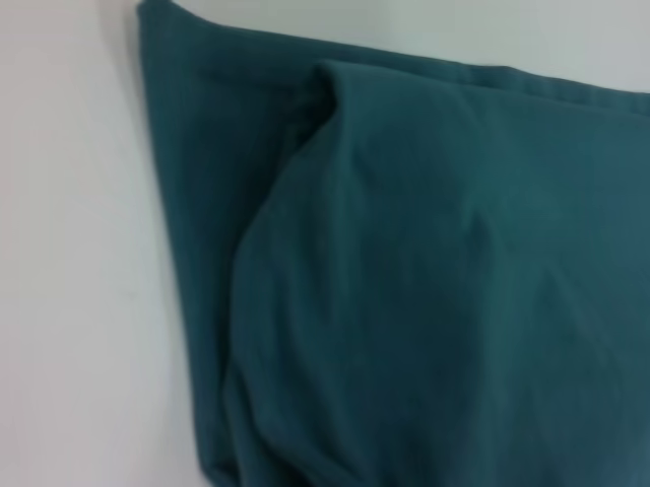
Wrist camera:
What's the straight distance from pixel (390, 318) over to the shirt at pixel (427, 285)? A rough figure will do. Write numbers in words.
two centimetres
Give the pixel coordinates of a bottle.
no bottle in view
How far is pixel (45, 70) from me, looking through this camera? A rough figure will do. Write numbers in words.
twenty centimetres
